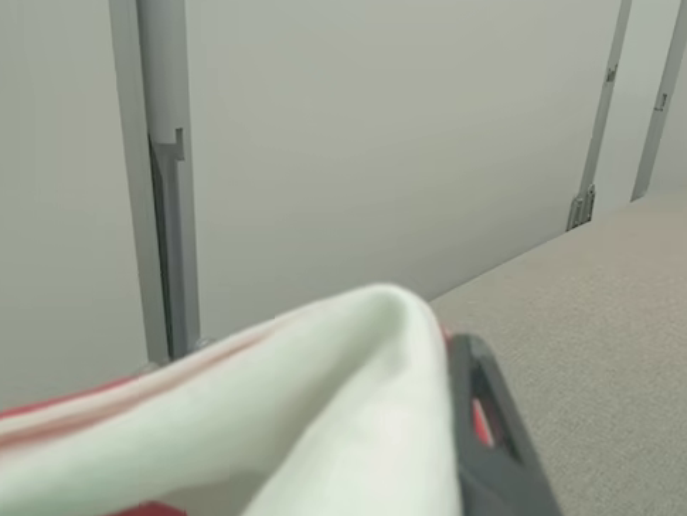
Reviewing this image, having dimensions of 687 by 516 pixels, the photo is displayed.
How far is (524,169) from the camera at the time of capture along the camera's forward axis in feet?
4.298

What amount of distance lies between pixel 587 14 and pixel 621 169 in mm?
351

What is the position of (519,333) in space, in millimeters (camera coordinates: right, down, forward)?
(174, 74, 664)

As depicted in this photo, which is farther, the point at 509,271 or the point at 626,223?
the point at 626,223

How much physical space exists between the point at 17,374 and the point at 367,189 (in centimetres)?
50.1

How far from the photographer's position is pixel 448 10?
0.990 meters

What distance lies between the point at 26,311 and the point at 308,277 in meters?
0.372

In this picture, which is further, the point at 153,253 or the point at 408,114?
the point at 408,114

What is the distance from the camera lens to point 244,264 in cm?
89.1

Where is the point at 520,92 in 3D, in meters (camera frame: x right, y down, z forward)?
(0.313, -0.291, 1.205)

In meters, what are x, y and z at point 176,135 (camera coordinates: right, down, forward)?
(-0.168, -0.125, 0.759)

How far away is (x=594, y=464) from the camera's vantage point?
0.490m

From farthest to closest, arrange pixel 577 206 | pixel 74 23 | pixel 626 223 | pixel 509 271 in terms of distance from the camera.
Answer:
pixel 577 206 > pixel 626 223 > pixel 509 271 > pixel 74 23

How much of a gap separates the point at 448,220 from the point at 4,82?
723mm

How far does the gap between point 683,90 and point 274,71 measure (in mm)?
918

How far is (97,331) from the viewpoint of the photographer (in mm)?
768

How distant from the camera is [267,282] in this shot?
92.6 cm

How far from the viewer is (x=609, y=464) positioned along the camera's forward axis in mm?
490

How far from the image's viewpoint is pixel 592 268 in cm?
81.3

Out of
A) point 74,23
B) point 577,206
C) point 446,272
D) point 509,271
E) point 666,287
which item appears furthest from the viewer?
point 577,206

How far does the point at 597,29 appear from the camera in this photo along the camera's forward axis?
1316mm

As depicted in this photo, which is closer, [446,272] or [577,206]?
[446,272]
